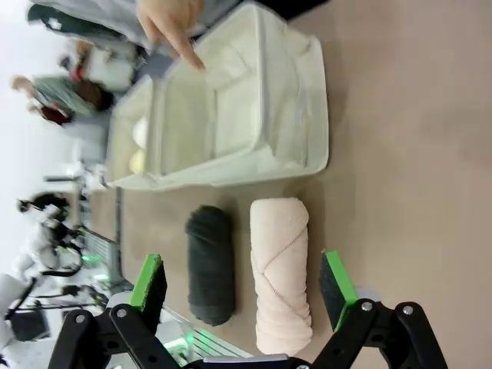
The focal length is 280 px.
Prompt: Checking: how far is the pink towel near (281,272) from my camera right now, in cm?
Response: 33.4 cm

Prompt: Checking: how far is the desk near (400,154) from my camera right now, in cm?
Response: 29.0 cm

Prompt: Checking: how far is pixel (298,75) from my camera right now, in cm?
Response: 33.5 cm

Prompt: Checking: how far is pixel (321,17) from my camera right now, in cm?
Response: 37.4 cm

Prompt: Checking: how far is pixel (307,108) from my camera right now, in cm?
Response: 34.9 cm

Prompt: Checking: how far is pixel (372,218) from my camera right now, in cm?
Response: 31.4 cm

